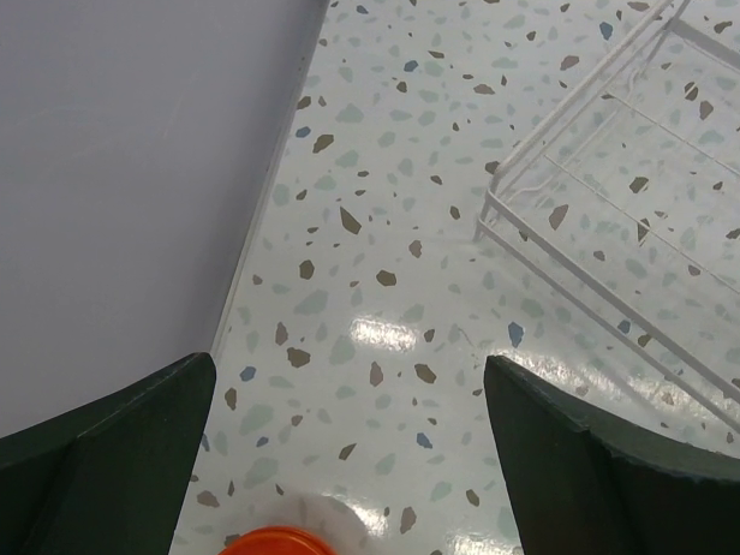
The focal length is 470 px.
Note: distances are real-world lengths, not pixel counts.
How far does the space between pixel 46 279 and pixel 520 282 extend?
1.166ft

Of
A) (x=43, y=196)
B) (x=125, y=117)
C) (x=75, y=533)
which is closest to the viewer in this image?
(x=75, y=533)

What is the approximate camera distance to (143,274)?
36.5 cm

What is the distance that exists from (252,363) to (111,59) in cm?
25.8

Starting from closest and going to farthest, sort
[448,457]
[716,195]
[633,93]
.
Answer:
[448,457] < [716,195] < [633,93]

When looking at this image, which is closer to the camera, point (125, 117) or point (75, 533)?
point (75, 533)

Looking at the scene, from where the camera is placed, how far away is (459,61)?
483mm

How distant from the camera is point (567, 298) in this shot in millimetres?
401

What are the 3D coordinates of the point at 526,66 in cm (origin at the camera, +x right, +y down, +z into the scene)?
(15.9, -21.3, 47.2)

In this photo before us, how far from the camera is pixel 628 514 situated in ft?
0.217

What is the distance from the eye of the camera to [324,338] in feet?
1.389

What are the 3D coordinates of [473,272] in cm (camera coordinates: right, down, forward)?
(9.4, -0.5, 42.3)

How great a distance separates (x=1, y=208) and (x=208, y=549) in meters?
0.305

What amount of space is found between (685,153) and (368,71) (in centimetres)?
31.8

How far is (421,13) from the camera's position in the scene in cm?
50.6

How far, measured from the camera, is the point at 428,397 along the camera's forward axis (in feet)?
1.308

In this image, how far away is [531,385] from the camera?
0.112 m

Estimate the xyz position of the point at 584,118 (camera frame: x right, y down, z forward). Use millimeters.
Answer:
(207, -154, 450)

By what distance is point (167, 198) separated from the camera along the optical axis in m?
0.376

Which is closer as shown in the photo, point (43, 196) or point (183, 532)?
point (43, 196)

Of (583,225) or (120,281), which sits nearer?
(120,281)

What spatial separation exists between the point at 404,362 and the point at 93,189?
10.58 inches
